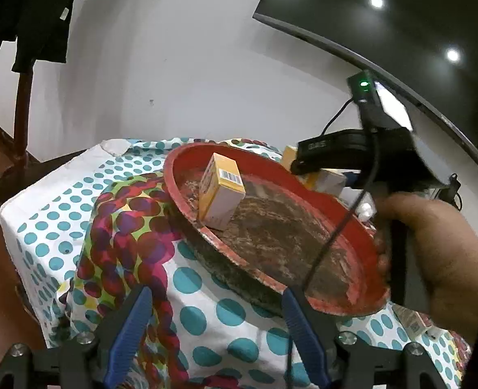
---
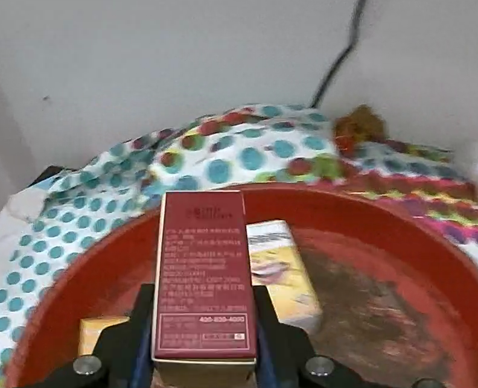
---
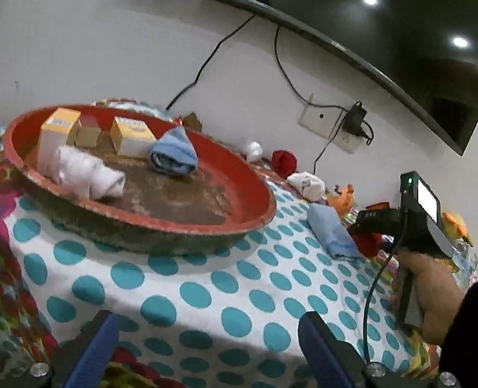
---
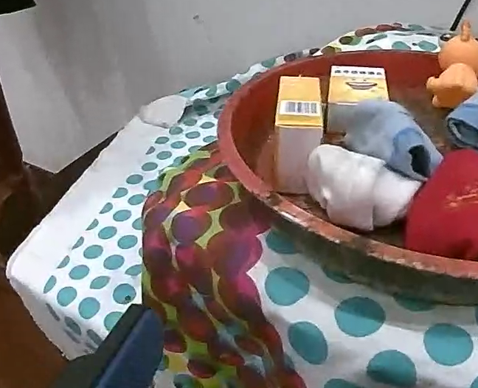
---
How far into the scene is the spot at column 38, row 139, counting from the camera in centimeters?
132.3 centimetres
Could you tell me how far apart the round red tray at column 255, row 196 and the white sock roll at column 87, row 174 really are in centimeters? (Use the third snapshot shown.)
21.3 centimetres
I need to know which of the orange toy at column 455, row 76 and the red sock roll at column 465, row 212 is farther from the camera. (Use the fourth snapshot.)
The orange toy
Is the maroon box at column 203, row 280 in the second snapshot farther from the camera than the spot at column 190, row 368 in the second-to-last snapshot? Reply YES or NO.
NO
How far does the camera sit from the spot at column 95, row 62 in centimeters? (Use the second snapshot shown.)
49.9 centimetres
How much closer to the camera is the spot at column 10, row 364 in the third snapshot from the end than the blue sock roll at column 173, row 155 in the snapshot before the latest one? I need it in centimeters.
15.8 centimetres
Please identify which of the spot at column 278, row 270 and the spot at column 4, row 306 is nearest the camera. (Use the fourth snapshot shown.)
The spot at column 278, row 270
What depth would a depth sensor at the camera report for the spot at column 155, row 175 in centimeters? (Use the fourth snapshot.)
62.2 centimetres
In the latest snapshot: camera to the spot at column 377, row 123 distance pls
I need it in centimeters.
29.0 centimetres
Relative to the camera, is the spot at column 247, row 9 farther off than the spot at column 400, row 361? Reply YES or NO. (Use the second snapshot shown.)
YES
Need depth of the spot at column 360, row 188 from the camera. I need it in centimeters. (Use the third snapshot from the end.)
35.5 centimetres
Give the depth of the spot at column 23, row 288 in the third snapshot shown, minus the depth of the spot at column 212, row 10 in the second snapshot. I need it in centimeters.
-24.8 centimetres
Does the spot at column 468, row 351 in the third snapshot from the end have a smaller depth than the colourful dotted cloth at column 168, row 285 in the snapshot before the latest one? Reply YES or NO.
NO
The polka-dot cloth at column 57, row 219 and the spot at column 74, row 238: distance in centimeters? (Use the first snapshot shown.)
5.6 centimetres
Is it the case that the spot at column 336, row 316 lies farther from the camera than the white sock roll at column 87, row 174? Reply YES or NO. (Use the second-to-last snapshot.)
YES
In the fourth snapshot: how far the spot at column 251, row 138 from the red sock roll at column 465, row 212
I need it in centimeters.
19.2 centimetres
